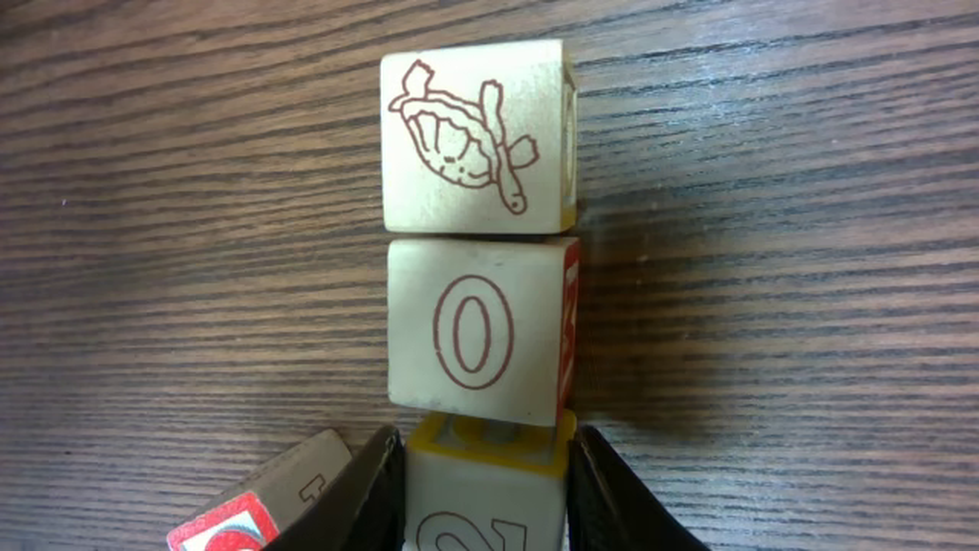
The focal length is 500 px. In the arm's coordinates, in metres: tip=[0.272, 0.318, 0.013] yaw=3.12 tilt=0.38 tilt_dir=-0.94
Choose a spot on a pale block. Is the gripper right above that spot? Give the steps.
Pale block: at (487, 466)
Spot straight below the gripper: (484, 455)
Gap right in the picture ≈ 0.003 m
Gap up in the picture ≈ 0.003 m
Picture right, in the arm's axes = (cos(yaw), sin(yaw)) = (cos(3.12), sin(3.12)) = (-1.000, 0.022)
Picture up, in the arm's axes = (-sin(yaw), cos(yaw)) = (-0.022, -1.000)
Move = gap right × picture right + gap up × picture up = 0.003 × (-1.000, 0.022) + 0.003 × (-0.022, -1.000) = (-0.003, -0.003) m
Target = tip + move = (0.272, 0.318) + (-0.003, -0.003) = (0.269, 0.315) m
Distance to move = √((-0.003)² + (-0.003)²) = 0.004 m
Lined up (within 0.02 m)? 0.004 < 0.02, so yes
